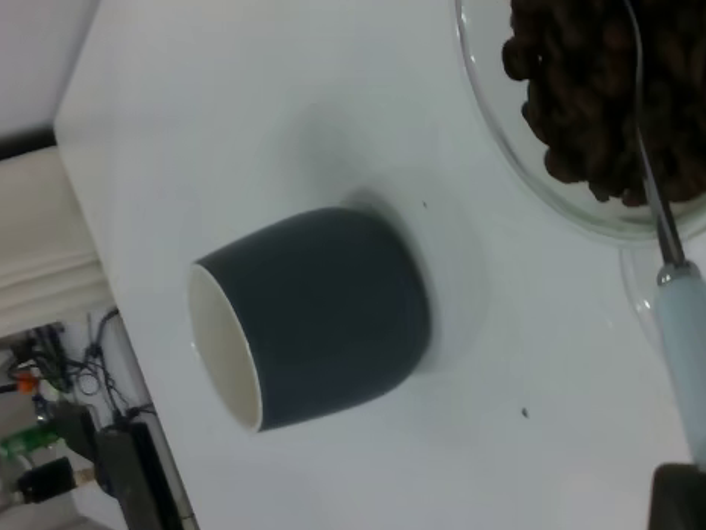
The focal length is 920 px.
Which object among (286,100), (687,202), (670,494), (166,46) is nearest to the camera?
(670,494)

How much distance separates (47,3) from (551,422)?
53.6cm

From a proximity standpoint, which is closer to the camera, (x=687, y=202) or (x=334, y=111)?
(x=687, y=202)

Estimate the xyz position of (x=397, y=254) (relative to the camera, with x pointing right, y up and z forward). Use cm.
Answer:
(2.0, 0.5, 42.1)

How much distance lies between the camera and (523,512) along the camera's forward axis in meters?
0.411

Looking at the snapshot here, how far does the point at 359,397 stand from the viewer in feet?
1.388

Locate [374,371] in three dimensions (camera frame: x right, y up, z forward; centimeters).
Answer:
(1.0, -4.8, 41.4)

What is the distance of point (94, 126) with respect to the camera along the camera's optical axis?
0.859 m

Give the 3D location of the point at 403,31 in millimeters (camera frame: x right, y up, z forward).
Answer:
(21, 95, 379)

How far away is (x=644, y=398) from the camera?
1.038 feet

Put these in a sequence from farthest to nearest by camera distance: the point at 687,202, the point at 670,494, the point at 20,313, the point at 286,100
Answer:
the point at 20,313
the point at 286,100
the point at 687,202
the point at 670,494

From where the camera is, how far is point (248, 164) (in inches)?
22.34

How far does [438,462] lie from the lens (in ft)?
1.535

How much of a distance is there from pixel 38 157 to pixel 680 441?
0.861 m

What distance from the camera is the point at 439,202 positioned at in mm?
393

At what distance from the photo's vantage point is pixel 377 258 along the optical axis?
41.6cm

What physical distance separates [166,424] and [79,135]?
1.021 ft

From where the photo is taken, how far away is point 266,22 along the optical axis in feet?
1.594

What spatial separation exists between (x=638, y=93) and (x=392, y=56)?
0.220 meters

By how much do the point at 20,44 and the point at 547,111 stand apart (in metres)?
0.676

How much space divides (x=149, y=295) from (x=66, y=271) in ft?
0.617

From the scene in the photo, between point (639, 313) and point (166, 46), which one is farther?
point (166, 46)

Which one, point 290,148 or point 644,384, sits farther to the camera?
point 290,148
